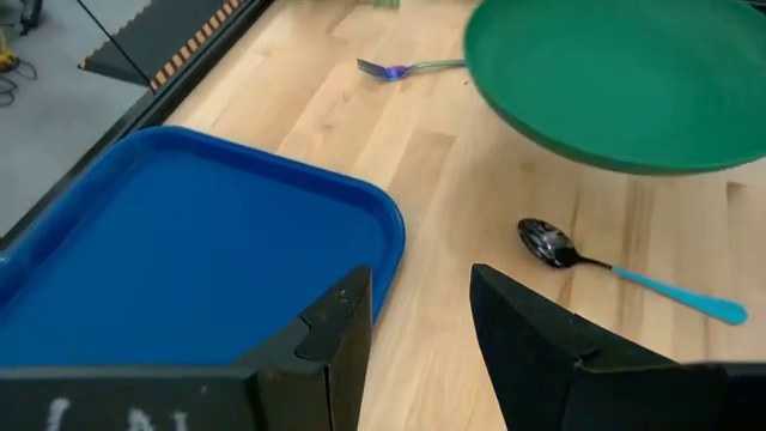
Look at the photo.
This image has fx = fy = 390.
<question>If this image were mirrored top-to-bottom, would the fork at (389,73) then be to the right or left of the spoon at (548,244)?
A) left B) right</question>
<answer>A</answer>
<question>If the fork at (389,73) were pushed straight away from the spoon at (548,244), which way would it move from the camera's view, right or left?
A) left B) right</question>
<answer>A</answer>
